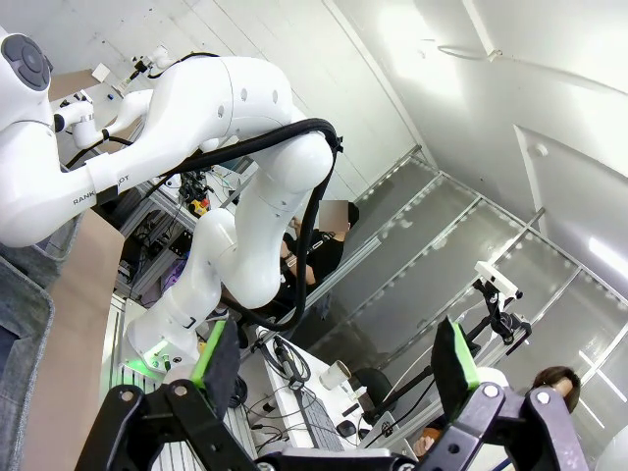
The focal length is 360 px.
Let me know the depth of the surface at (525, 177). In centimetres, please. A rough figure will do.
About 233 cm

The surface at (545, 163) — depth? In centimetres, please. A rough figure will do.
About 202 cm

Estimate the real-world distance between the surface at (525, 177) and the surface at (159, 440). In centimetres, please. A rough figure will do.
About 280 cm

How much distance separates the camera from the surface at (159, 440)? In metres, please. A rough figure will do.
About 0.09 m

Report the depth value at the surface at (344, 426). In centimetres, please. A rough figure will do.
About 109 cm

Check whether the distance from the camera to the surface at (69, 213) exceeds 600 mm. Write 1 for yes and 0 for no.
0

